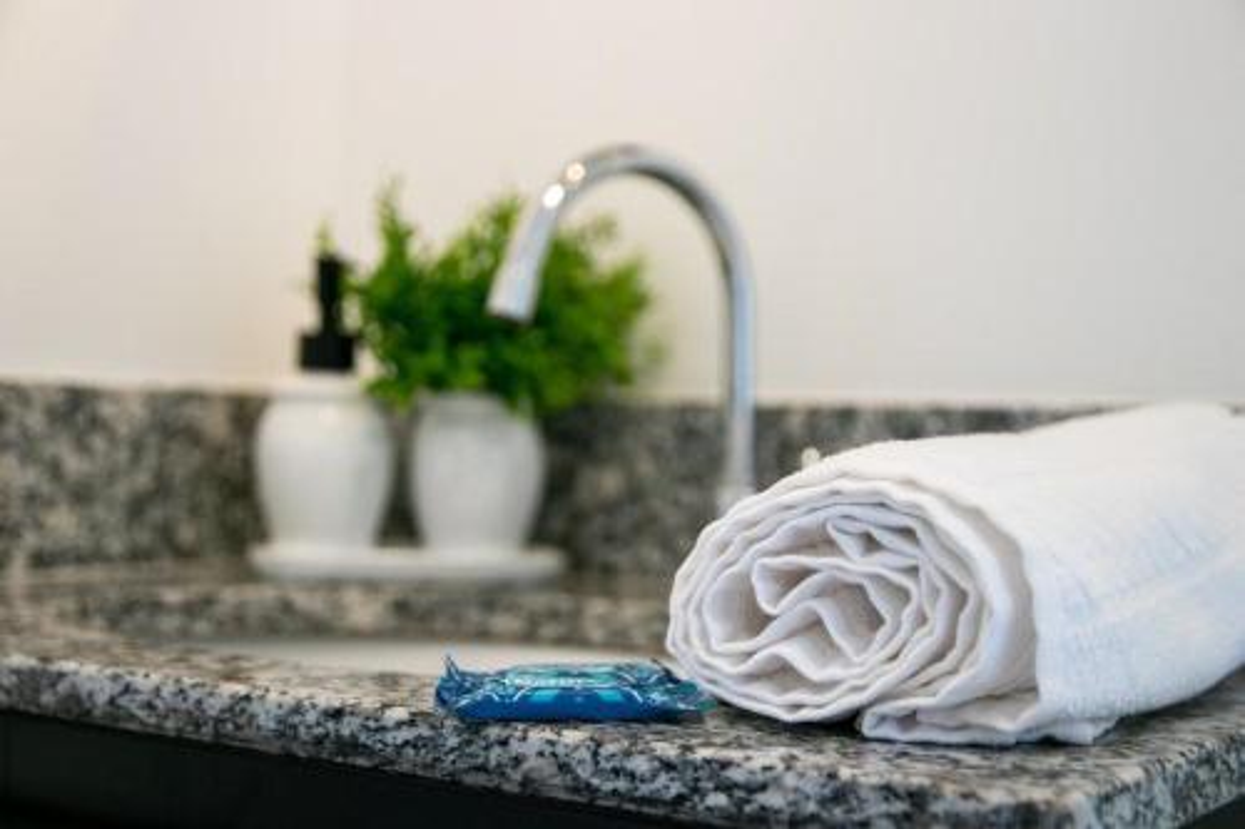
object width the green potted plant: 0.18 m
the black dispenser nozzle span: 0.06 m
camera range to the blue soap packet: 0.99 m
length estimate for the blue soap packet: 0.10 m
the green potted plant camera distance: 1.44 m
